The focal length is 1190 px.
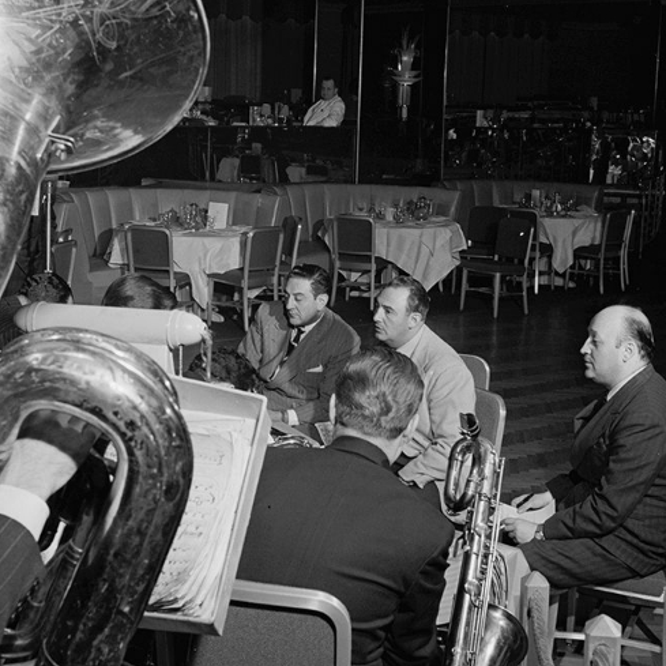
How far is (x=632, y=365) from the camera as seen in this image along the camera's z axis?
3.54m

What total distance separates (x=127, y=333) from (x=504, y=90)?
65.1 feet

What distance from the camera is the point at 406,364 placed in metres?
2.75

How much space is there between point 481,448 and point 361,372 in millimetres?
349

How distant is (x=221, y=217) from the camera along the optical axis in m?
8.96

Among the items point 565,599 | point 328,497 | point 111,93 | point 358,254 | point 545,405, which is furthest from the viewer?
point 358,254

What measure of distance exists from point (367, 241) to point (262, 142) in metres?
3.76

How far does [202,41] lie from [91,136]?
9.0 inches

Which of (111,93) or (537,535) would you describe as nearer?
(111,93)

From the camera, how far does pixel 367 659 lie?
2310mm

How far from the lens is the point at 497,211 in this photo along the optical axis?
10.3m

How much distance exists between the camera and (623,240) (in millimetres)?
10341

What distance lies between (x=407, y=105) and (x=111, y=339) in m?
11.9

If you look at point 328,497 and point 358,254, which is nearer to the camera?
point 328,497

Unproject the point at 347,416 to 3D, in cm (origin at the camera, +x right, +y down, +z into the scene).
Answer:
(3, 18, 262)

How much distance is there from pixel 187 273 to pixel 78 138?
22.1 ft

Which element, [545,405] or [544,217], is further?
[544,217]

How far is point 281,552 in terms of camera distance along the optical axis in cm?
231

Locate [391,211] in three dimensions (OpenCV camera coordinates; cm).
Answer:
(50, -104, 1021)

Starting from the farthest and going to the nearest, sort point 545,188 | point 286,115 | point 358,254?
point 286,115 → point 545,188 → point 358,254

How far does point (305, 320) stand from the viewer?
464 cm

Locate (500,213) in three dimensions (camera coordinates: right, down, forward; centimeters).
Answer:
(145, -104, 1026)

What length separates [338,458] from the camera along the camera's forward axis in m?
2.44
